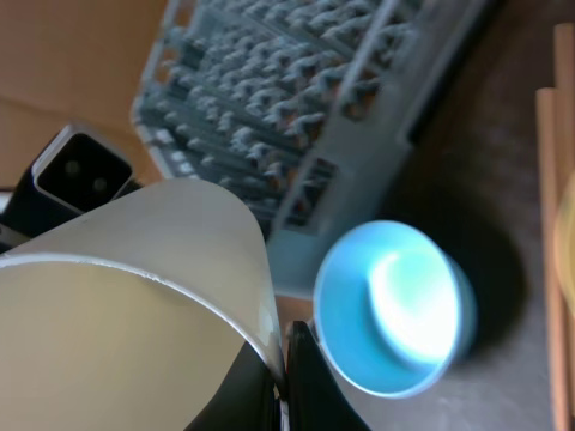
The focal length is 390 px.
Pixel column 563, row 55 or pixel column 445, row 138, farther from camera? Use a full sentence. Checking pixel column 563, row 55 against pixel column 445, row 138, the farther from the camera turns out to be pixel column 445, row 138.
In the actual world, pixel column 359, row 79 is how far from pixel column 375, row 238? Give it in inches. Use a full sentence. The straight-line distance between pixel column 359, row 79 and pixel column 375, row 238 is 4.7 in.
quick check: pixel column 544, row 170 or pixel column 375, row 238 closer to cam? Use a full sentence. Of pixel column 375, row 238 and pixel column 544, row 170, the one nearer the lens is pixel column 544, row 170.
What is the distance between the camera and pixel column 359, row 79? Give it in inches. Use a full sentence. From the lens, pixel column 359, row 79 is about 10.6 in away.
